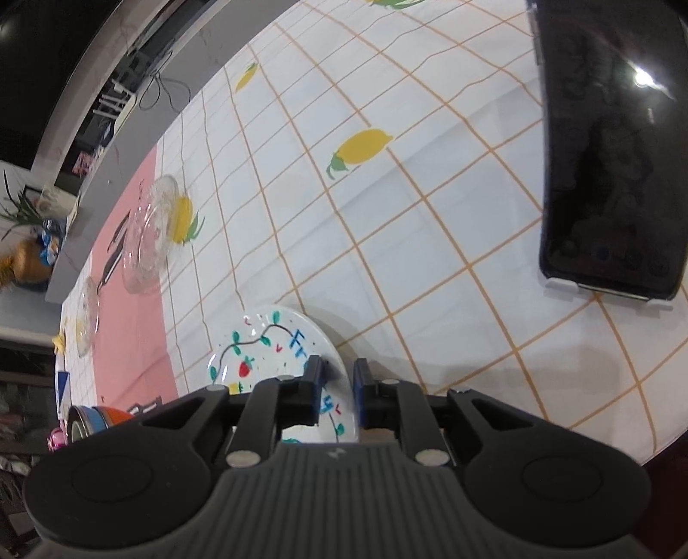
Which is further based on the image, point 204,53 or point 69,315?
point 204,53

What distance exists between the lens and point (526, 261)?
0.463 ft

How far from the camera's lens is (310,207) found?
221 mm

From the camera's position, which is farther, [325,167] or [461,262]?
[325,167]

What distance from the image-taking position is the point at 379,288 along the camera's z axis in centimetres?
18.2

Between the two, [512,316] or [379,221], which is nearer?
[512,316]

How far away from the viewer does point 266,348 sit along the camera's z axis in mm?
183

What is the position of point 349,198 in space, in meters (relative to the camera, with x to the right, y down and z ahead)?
(0.007, -0.060, 0.204)

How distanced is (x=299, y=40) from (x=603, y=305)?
378mm

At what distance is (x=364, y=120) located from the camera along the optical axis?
0.694ft

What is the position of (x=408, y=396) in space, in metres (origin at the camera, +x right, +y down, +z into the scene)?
(0.020, 0.030, 0.088)

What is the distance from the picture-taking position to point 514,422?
0.224 ft

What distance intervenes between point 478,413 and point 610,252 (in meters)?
0.093

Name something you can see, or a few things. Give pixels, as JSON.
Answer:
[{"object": "dark tablet", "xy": [609, 150]}]

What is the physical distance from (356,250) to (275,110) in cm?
18.1

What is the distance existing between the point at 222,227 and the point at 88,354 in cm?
44.5

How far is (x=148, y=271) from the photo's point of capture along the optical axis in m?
0.345

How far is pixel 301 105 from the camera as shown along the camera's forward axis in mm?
253
